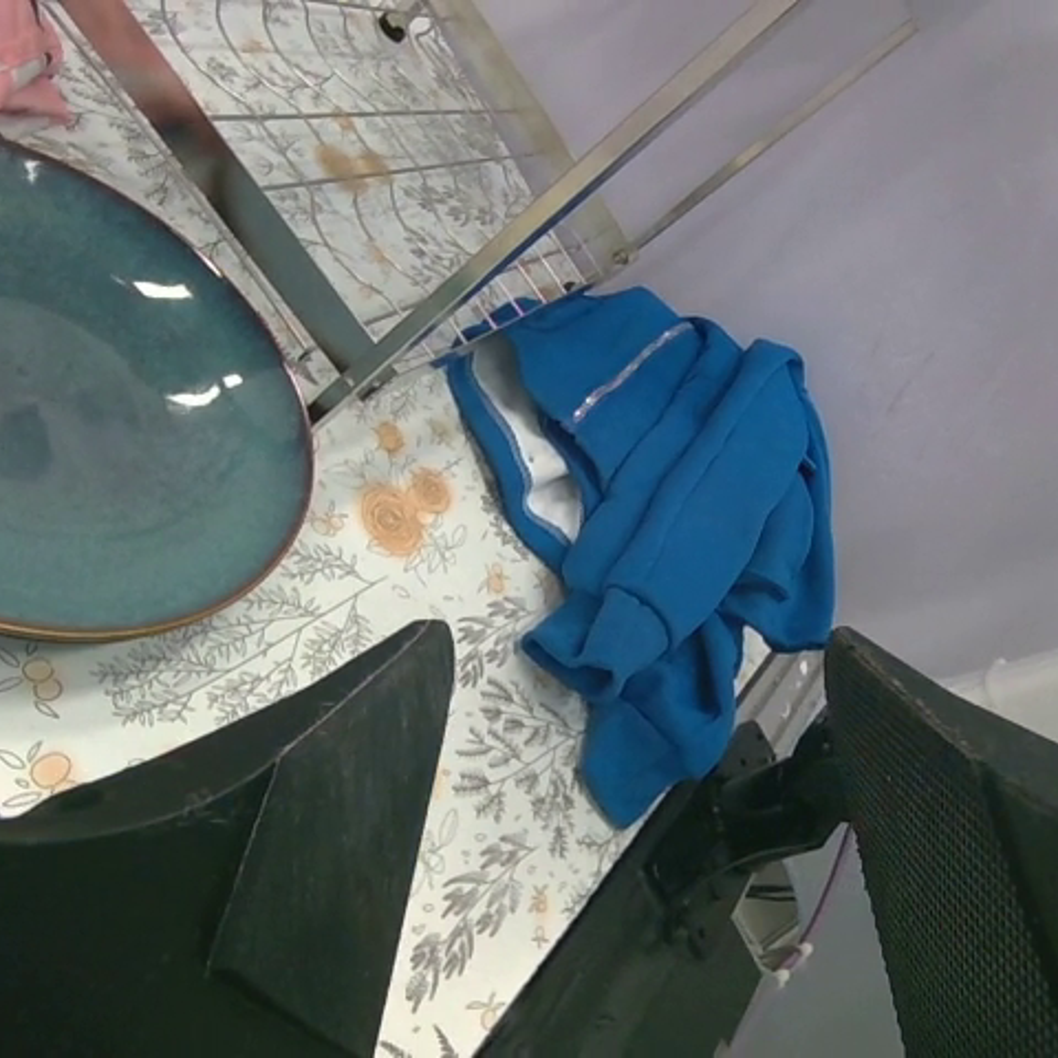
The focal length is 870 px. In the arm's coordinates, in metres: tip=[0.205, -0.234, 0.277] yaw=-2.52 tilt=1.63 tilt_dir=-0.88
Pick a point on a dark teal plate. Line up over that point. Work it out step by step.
Dark teal plate: at (135, 452)
Where the gripper would land: (33, 948)
Offset right in the image ≈ -0.051 m, ignoring height (the point only appears right of the landing spot because of the viewpoint)
Offset up in the image ≈ 0.180 m
Image right, in the arm's axes = (cos(yaw), sin(yaw)) = (cos(-2.52), sin(-2.52)) = (-0.813, -0.582)
Image up, in the arm's axes = (-sin(yaw), cos(yaw)) = (0.582, -0.813)
Move = offset right × image right + offset up × image up = -0.051 × (-0.813, -0.582) + 0.180 × (0.582, -0.813) = (0.146, -0.117) m
New position = tip + move = (0.205, -0.234) + (0.146, -0.117) = (0.351, -0.351) m
Length of the move = √(0.146² + (-0.117)²) = 0.187 m
Lined up to begin with (within 0.02 m)? 0.187 ≥ 0.02, so no
